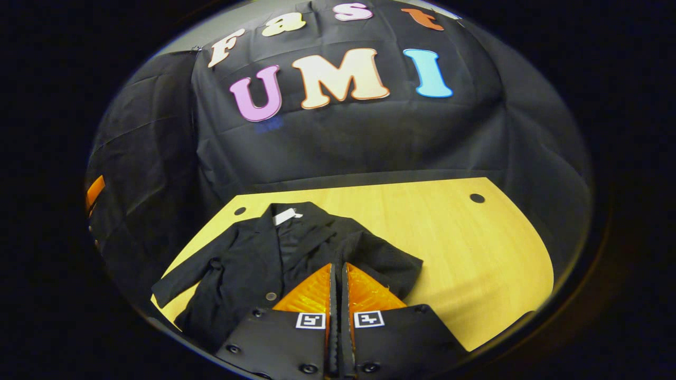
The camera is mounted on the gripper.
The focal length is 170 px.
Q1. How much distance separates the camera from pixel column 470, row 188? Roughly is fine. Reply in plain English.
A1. The depth is 47 centimetres.

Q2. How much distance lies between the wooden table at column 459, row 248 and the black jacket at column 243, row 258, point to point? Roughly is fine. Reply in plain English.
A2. The distance is about 51 centimetres.

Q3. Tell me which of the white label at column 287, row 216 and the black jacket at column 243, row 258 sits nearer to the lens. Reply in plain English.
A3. The black jacket is closest.

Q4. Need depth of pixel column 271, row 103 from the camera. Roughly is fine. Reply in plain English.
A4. The camera is 62 centimetres from pixel column 271, row 103.

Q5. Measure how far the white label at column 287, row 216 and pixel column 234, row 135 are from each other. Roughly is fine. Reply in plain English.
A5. roughly 62 centimetres

